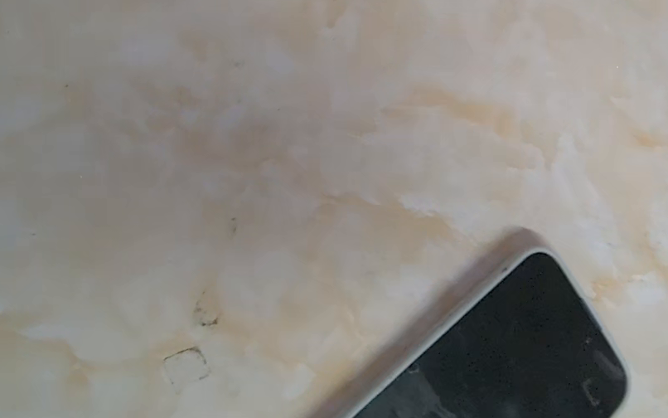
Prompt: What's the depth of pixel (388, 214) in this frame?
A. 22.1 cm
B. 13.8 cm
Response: A

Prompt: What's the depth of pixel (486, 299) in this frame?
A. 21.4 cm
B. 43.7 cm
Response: A

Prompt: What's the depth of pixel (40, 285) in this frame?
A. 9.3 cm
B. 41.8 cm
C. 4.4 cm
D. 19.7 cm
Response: D

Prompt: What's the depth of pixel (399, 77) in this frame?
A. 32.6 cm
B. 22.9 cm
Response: B

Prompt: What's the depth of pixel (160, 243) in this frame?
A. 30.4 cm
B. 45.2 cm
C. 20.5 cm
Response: C

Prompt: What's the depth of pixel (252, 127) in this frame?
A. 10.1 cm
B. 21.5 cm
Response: B

